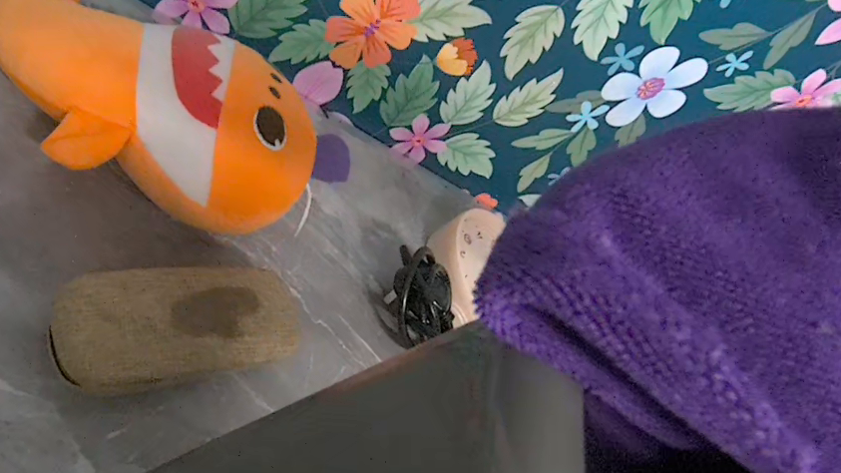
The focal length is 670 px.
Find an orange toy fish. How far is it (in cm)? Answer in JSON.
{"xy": [161, 98], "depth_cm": 35.7}
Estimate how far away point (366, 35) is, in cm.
54.5
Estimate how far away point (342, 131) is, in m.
0.599
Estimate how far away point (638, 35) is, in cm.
55.8
